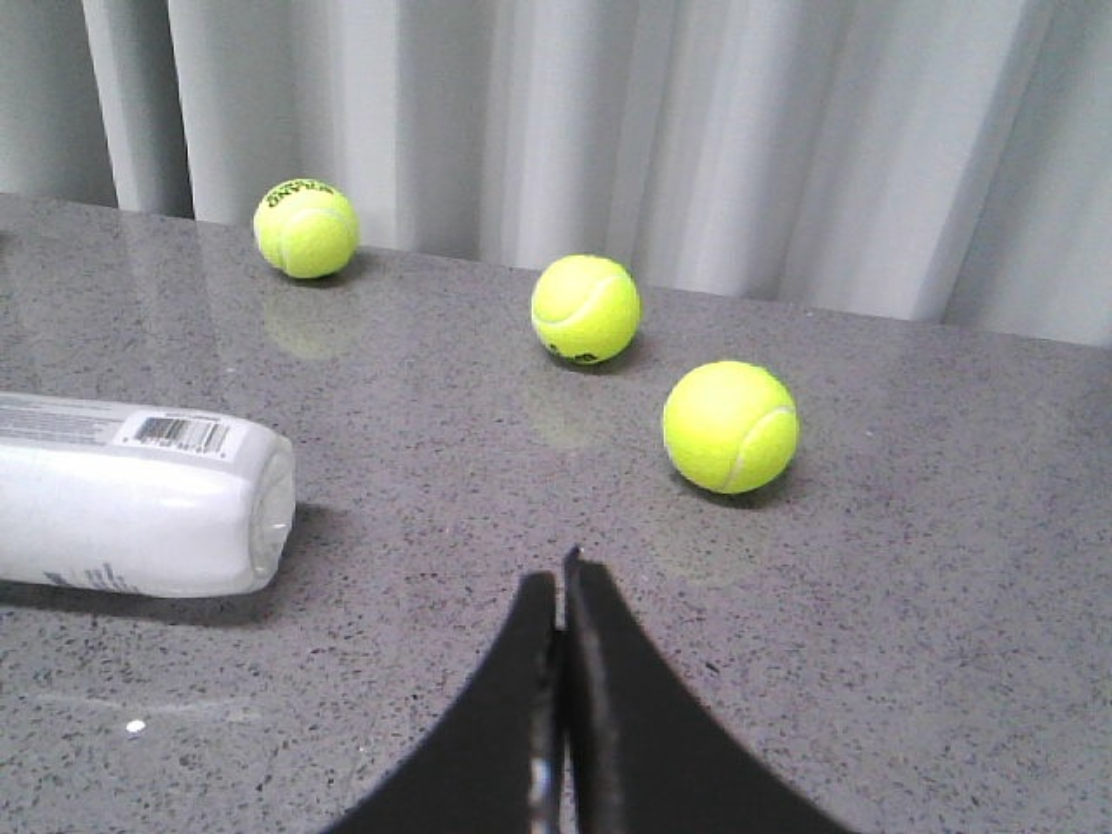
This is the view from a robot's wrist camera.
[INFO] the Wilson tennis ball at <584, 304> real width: 6.6 centimetres.
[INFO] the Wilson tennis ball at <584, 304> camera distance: 50.2 centimetres.
